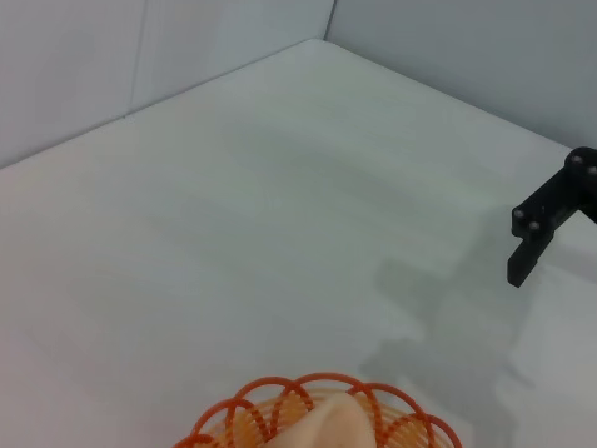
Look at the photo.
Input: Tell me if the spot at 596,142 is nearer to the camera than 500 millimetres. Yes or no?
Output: no
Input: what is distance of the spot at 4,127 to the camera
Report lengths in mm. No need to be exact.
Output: ~526 millimetres
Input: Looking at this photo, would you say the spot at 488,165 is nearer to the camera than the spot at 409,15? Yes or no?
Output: yes
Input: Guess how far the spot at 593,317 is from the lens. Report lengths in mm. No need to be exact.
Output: ~585 millimetres
